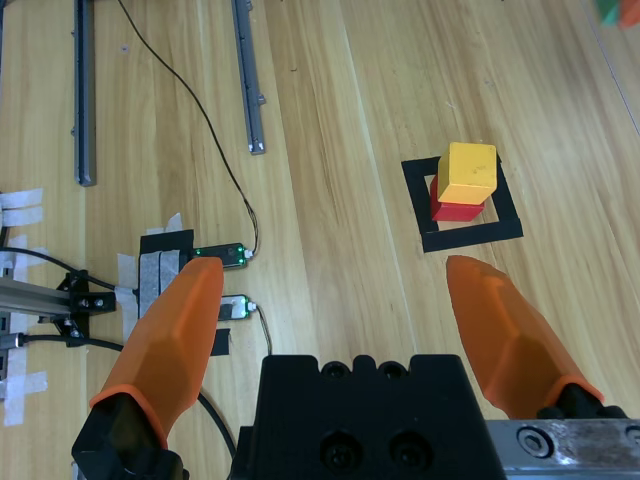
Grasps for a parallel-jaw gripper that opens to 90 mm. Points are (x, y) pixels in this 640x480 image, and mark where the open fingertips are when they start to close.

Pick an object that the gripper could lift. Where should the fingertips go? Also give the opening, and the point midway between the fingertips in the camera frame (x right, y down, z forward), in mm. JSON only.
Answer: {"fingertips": [[439, 149], [489, 210]], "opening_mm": 72, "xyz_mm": [132, -63, 357]}

